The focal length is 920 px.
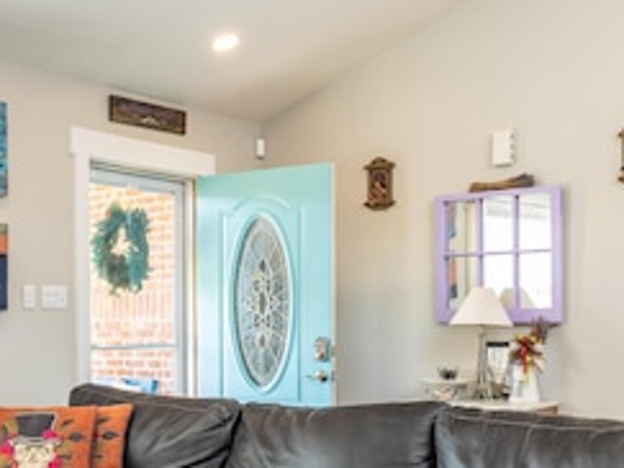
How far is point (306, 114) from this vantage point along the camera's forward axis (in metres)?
5.66

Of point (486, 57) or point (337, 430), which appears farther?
point (486, 57)

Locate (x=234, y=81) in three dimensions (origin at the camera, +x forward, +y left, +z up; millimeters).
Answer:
(5159, 432, 818)

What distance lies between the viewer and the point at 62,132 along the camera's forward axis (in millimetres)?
4517

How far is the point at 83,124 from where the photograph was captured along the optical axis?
15.2 feet

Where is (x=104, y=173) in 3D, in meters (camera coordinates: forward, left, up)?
(4.86, 1.10, 0.31)

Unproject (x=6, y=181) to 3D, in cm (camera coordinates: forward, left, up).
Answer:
(419, 141, 24)

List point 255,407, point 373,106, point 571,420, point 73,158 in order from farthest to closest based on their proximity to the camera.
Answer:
point 373,106, point 73,158, point 255,407, point 571,420

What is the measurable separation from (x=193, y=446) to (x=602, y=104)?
2612mm

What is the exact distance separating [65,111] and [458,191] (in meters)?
2.09

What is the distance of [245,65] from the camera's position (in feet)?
16.5

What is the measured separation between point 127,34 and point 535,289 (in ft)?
7.69

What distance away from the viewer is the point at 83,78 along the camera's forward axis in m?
4.64

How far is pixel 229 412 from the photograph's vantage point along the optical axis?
3595 mm

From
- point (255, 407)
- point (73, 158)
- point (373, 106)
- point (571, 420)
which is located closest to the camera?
point (571, 420)

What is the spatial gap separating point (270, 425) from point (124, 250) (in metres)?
1.90

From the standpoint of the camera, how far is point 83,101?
4656 millimetres

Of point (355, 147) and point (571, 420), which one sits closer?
point (571, 420)

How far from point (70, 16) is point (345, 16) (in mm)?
1460

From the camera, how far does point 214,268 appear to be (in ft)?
16.9

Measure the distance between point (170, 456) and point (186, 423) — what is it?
0.15 meters

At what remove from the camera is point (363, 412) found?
128 inches

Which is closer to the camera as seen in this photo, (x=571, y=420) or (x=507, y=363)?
(x=571, y=420)
